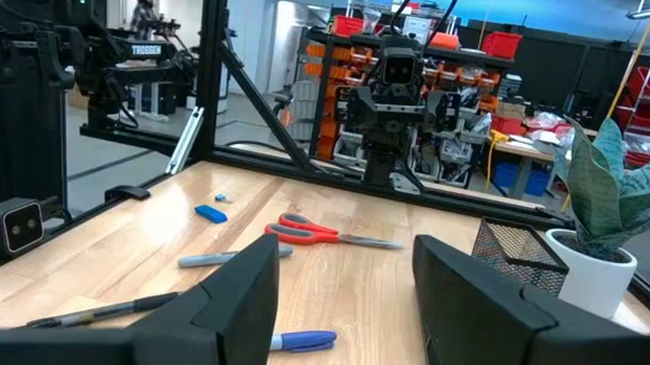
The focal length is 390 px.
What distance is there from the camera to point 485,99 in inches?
86.24

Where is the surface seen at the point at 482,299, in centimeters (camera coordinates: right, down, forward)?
(2.8, 2.1, 7.1)

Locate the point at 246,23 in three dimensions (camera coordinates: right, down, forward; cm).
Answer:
(-106.5, -215.8, 518.3)

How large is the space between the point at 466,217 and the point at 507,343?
0.702m

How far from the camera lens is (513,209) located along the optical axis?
77.0cm

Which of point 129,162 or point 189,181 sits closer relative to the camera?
point 189,181

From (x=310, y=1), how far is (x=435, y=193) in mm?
4822

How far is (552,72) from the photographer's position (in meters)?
4.249

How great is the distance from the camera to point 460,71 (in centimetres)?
215.9

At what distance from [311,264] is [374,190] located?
314mm

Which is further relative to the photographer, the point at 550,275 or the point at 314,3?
the point at 314,3

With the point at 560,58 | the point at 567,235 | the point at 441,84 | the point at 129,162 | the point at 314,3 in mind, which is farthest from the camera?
the point at 314,3

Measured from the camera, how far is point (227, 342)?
0.195 ft

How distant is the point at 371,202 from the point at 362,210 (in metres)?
0.060

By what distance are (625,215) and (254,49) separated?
17.601 ft

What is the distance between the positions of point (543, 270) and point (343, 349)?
18.7 cm

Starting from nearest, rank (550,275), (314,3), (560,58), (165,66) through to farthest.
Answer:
(550,275)
(165,66)
(560,58)
(314,3)

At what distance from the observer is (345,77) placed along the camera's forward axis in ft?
8.291

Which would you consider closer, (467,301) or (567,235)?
(467,301)

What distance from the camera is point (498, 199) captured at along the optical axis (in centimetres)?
83.6

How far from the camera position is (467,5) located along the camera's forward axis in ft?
15.192

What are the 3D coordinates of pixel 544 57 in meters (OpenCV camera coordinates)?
(2.342, -1.342, 4.215)

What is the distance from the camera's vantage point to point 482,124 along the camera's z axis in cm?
216.4
